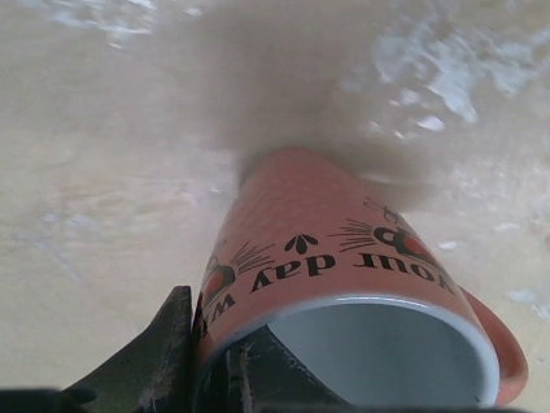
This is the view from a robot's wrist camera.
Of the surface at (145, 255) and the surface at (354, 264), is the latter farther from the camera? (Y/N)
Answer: N
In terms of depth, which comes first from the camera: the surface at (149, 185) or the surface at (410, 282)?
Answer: The surface at (410, 282)
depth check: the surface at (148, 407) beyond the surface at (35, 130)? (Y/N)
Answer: N
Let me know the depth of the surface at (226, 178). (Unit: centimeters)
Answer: About 19.3 centimetres
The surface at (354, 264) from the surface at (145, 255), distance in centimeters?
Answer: About 12.7 centimetres
